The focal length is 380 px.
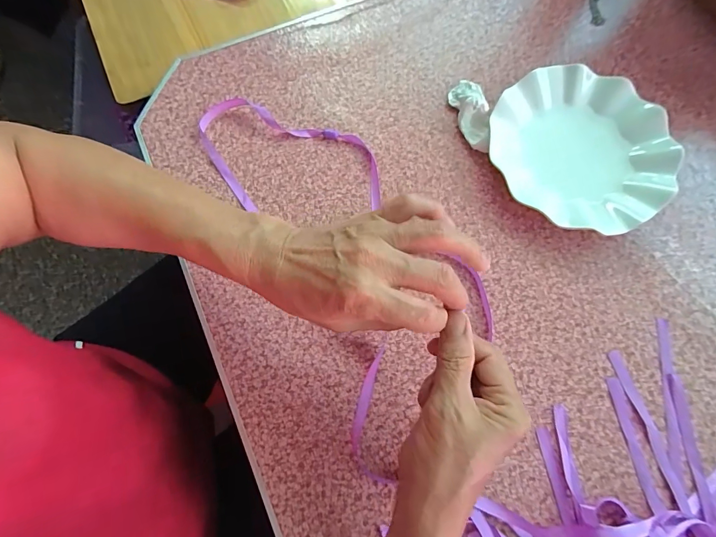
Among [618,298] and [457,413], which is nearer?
[457,413]

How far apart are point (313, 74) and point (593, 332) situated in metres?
0.39

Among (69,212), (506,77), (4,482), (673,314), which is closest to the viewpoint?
(4,482)

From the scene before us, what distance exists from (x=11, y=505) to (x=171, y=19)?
1.768 ft

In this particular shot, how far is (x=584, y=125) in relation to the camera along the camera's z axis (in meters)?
0.40

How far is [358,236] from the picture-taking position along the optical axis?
244 mm

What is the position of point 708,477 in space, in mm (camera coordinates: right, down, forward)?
(292, 174, 314)

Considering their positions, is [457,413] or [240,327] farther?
[240,327]

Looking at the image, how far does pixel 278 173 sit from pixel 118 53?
0.935 feet

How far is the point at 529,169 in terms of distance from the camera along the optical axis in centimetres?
38.1

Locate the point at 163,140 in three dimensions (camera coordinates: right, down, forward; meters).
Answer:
(-0.206, -0.135, 0.399)

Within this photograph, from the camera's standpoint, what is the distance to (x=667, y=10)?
45.8cm

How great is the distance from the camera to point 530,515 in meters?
0.30

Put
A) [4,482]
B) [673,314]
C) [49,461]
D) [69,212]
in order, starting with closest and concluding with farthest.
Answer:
[4,482] < [49,461] < [69,212] < [673,314]

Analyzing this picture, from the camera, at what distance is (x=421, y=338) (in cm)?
34.4

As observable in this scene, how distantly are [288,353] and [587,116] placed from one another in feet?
1.28

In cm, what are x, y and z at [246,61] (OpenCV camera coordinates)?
(-12.8, -23.6, 43.1)

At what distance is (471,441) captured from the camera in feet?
0.74

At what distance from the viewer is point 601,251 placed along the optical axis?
14.55 inches

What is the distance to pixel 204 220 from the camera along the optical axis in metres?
0.27

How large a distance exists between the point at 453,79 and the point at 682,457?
1.382 ft

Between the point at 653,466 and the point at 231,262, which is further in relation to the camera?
the point at 653,466

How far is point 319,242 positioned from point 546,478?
269 millimetres
